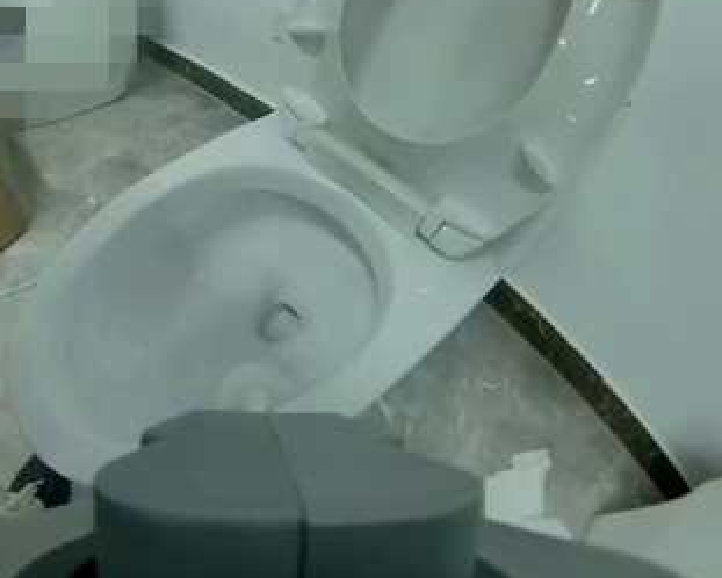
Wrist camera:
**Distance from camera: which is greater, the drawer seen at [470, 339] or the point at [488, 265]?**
Not in the image

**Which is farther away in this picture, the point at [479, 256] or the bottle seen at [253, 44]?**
Not in this picture

